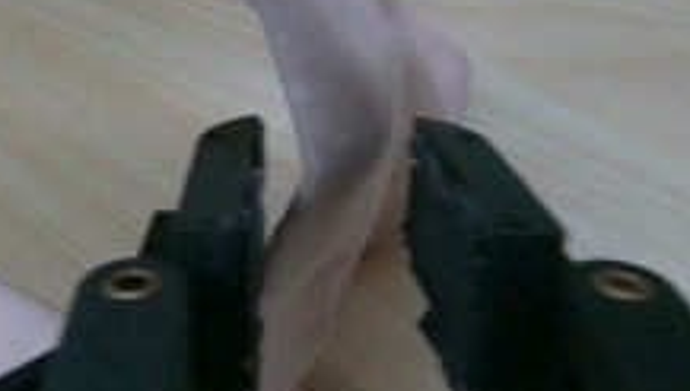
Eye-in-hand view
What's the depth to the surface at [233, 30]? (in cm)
21.8 centimeters.
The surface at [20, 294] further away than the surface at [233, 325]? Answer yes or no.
Yes.
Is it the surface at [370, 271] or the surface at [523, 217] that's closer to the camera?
The surface at [523, 217].
